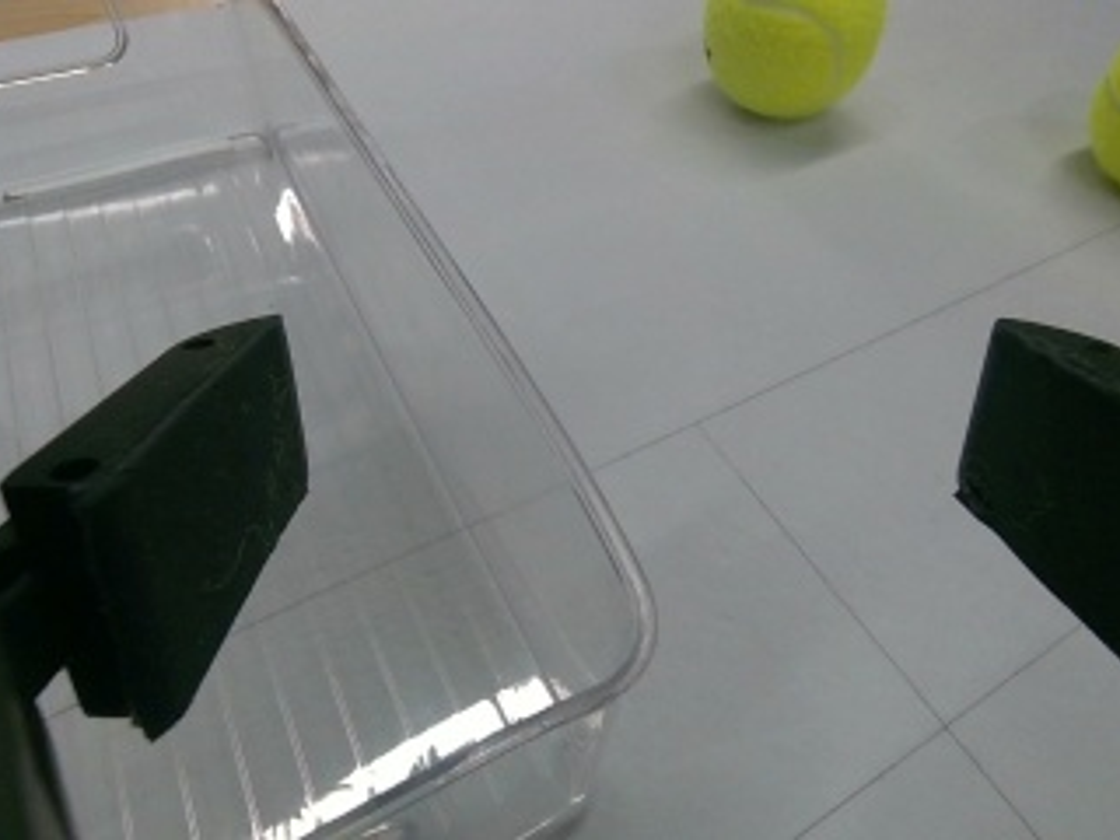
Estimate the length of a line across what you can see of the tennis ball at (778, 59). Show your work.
Physical size ≈ 5.7 cm
Opposite edges: (708, 59), (869, 59)
Size in pixels = 869 − 708 = 161 px
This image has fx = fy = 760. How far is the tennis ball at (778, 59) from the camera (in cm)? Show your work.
Distance from the camera = focal length × physical size / size in pixels = 760 × 5.7 / 161 = 26.9 cm
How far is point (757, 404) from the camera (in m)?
0.212
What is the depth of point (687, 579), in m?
0.178
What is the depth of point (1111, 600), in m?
0.075
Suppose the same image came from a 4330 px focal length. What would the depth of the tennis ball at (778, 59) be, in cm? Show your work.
Distance from the camera = focal length × physical size / size in pixels = 4330 × 5.7 / 161 = 153.3 cm
